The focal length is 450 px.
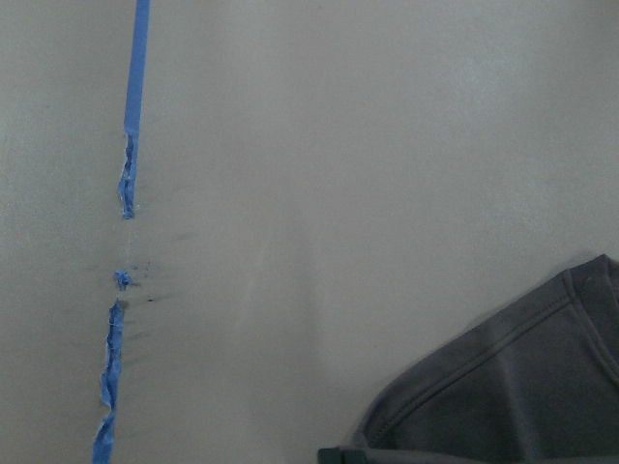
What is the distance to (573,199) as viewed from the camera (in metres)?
0.25

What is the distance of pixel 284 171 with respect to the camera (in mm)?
262

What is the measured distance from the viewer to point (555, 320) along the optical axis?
8.89 inches

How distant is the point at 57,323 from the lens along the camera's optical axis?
241 mm

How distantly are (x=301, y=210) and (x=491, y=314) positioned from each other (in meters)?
0.11

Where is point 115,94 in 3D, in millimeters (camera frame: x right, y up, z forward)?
(-124, 90, 287)

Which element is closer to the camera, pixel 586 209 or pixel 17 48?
pixel 586 209

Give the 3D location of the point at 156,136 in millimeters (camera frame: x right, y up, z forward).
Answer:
(-94, 60, 275)

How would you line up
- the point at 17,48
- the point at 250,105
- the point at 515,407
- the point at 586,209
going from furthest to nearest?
the point at 17,48
the point at 250,105
the point at 586,209
the point at 515,407

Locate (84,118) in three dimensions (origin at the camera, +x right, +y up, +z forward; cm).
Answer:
(-14.2, 7.3, 28.3)

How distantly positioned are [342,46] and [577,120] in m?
0.15

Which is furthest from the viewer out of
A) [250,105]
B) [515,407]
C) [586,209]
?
[250,105]

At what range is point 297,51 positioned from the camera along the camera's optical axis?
0.29 metres

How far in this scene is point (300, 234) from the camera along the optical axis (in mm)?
249

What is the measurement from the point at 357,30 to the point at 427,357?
20.8 centimetres

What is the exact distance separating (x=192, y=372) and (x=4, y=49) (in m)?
0.26

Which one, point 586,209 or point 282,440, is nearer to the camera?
point 282,440

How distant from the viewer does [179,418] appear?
22.2cm

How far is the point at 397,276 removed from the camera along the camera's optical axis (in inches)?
9.37

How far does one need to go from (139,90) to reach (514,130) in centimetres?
23.1

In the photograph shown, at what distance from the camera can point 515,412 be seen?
21.3 centimetres

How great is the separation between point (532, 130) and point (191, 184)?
0.660 ft

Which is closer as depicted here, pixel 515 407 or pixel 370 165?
pixel 515 407
